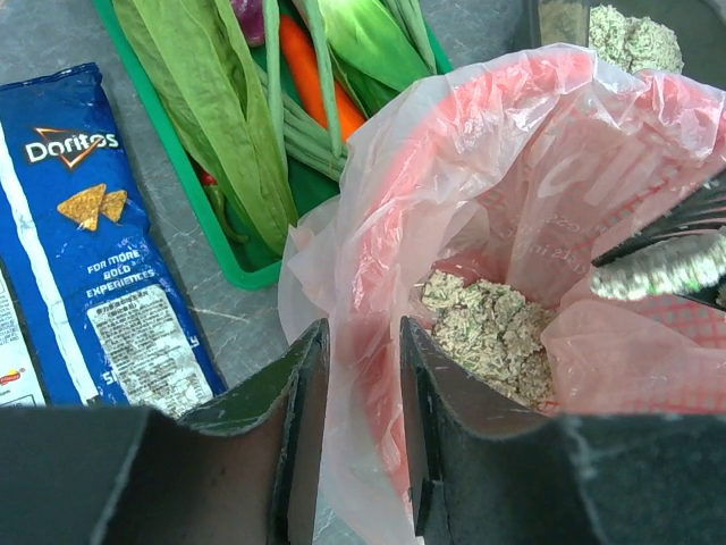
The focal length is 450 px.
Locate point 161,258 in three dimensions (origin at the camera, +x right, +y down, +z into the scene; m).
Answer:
(-0.153, -0.011, 0.325)

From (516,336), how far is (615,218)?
0.138 m

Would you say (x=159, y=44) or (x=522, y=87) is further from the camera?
(x=159, y=44)

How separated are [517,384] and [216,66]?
0.337m

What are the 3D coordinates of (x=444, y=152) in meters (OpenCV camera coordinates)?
(0.030, -0.048, 0.178)

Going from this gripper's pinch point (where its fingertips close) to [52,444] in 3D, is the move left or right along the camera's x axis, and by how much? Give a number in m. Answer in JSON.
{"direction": "left", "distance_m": 0.021}

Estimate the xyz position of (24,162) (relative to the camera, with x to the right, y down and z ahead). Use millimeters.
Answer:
(-245, -78, 311)

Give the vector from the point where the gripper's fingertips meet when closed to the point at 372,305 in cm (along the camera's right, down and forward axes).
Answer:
(0.3, -0.8, 0.3)

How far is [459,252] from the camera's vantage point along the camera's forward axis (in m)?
0.381

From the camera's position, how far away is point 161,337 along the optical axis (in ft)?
1.025

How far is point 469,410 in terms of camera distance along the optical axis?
75 millimetres

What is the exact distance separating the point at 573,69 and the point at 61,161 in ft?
1.094

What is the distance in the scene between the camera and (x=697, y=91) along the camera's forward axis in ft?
0.699

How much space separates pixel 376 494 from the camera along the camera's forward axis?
15.8cm

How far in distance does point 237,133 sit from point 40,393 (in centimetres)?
21.6

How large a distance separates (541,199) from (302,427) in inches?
9.14

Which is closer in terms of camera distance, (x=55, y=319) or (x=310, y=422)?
(x=310, y=422)

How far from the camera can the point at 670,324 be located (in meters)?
0.279

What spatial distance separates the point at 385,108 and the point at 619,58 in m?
0.454

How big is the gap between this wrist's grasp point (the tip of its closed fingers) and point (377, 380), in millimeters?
19

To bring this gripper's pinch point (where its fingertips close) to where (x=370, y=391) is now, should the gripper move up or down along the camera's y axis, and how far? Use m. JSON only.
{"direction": "down", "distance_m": 0.021}

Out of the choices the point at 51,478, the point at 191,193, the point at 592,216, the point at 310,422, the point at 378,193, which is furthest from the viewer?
the point at 191,193

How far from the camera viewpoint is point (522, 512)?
0.041 m

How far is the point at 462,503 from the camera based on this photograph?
62mm

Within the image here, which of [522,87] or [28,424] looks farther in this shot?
[522,87]

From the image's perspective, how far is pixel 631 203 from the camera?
266 mm

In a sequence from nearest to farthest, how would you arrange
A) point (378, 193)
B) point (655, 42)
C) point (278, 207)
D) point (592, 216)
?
point (378, 193) → point (592, 216) → point (278, 207) → point (655, 42)
